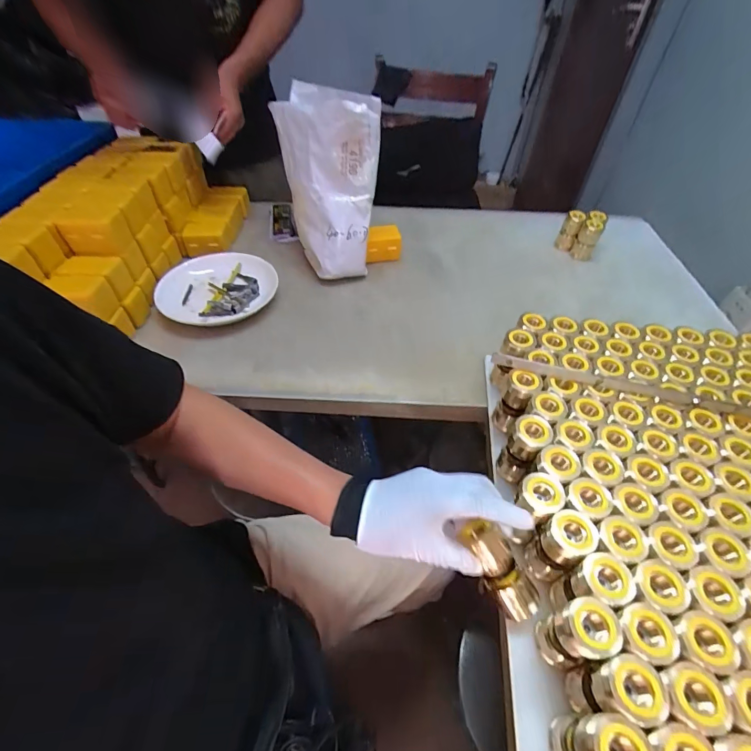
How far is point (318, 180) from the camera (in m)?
0.614
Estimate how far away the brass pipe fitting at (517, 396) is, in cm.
50.4
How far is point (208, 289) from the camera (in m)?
0.689
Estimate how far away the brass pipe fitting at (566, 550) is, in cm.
39.0
